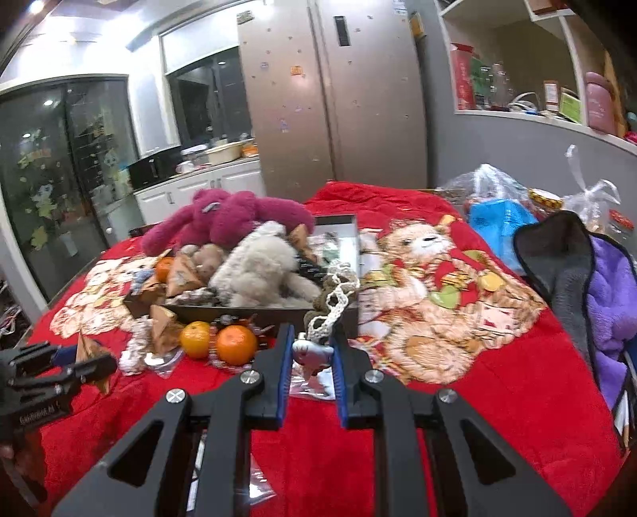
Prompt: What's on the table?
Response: Plush toys, oranges, plastic bags and wrapped items

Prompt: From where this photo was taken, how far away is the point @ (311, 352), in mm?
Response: 104 millimeters.

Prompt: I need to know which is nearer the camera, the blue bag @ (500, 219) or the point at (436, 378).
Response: The point at (436, 378).

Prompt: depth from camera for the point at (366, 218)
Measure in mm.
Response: 431 millimeters.

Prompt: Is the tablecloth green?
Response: No, it's red with a bear print.

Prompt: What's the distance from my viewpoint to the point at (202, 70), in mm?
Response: 1548 millimeters.

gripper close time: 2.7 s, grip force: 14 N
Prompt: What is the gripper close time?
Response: 2.7 s

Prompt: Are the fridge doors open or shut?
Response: Shut

